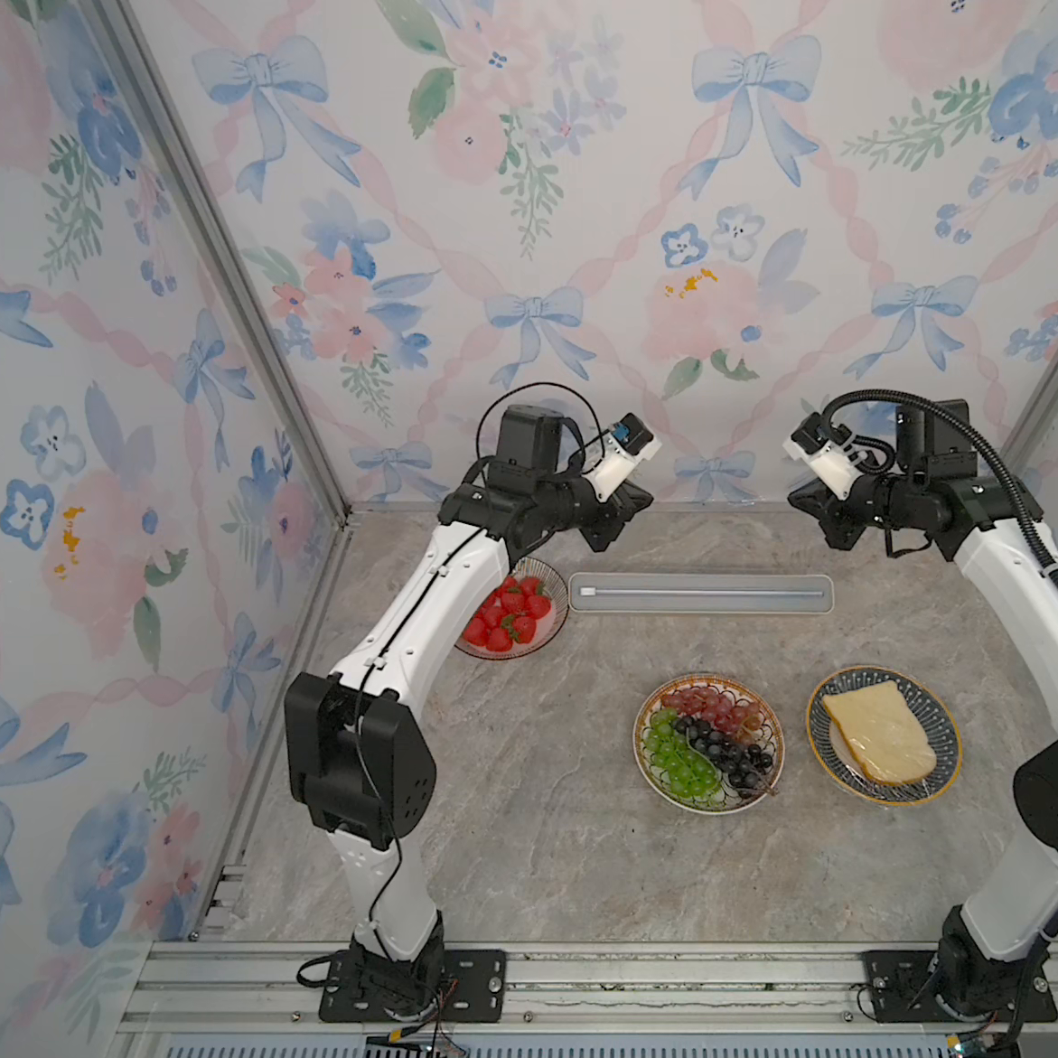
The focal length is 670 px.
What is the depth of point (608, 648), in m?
1.049
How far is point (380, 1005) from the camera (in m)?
0.697
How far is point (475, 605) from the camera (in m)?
0.586
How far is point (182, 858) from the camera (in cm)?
84.1
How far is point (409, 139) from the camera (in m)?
0.812
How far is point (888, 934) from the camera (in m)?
0.797
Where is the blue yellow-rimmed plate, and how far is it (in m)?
(880, 731), 0.917 m
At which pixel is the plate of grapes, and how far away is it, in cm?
(703, 744), 89.6 cm
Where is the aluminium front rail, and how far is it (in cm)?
(702, 1017), 74.8 cm
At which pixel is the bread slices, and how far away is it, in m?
(891, 743), 0.903 m
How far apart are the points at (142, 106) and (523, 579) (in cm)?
72.6
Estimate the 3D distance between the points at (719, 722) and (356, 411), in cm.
76.9
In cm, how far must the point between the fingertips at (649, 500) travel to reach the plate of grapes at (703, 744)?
33.4
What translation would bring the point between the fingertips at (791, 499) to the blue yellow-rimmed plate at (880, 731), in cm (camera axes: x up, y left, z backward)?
-30.6, -14.1, -8.4
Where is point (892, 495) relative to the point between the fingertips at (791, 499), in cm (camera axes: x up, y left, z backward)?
-1.3, -6.6, 14.5
